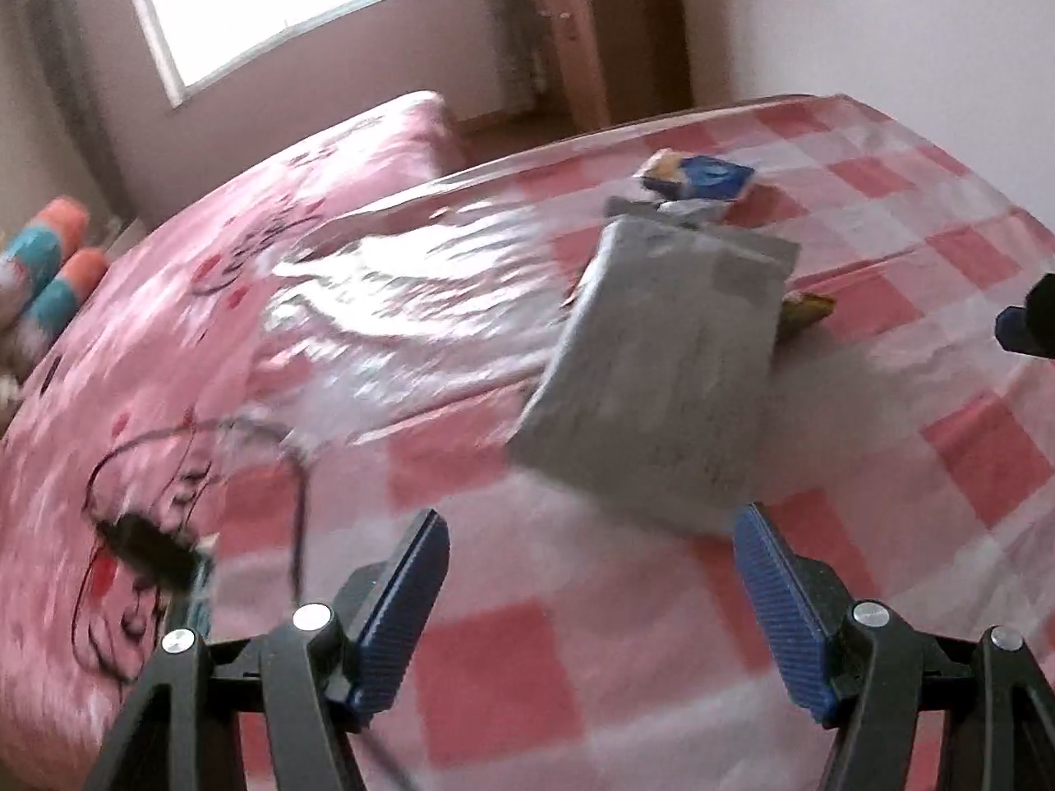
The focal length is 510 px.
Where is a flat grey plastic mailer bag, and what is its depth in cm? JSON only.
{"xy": [664, 375], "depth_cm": 19.3}
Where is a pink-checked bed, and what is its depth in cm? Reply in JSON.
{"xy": [967, 424], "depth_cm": 18.2}
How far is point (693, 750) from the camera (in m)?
0.127
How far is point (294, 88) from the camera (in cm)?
184.1
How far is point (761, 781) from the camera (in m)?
0.115
